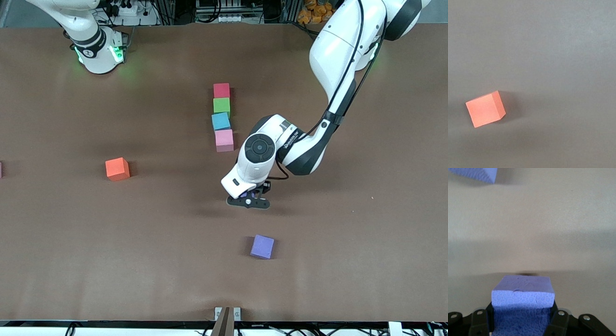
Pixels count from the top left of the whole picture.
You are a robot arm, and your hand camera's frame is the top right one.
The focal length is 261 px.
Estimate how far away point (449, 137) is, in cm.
63.5
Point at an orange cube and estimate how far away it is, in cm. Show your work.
Pixel: (485, 108)
Edges: (470, 115), (502, 103)
Apparent size = √((502 - 470)² + (115 - 103)²) = 34 px
Physical size ≈ 7.5 cm
Distance = focal length · physical size / apparent size = 261 · 7.5 / 34 = 57.6 cm
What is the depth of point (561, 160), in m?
0.623
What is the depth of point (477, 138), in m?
0.630
